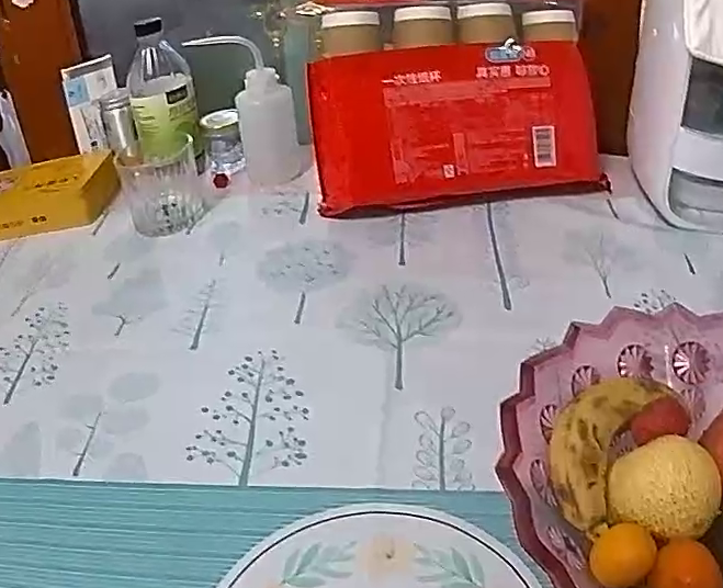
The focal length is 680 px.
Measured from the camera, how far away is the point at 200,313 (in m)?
0.565

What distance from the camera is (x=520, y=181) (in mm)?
657

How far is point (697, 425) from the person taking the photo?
15.98 inches

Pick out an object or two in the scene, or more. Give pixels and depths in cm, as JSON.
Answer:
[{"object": "red package", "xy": [453, 126], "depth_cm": 62.9}]

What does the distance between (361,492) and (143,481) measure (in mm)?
149

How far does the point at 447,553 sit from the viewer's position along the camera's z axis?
36.3cm

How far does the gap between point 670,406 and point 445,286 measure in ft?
0.805

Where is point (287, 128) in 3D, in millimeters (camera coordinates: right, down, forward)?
(-80, -183, 721)

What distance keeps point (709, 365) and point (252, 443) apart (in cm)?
31.6

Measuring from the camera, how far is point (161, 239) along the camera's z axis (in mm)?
674

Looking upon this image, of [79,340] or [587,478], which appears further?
[79,340]

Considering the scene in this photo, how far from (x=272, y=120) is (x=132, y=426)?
374mm

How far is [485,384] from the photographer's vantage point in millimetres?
471

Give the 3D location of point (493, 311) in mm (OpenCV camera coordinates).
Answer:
(105, 12, 538)

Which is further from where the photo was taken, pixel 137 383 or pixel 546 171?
pixel 546 171

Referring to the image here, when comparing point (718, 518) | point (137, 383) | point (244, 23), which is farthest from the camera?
point (244, 23)

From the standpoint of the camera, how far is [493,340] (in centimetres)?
50.9

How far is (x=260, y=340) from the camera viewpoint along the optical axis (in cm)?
52.9
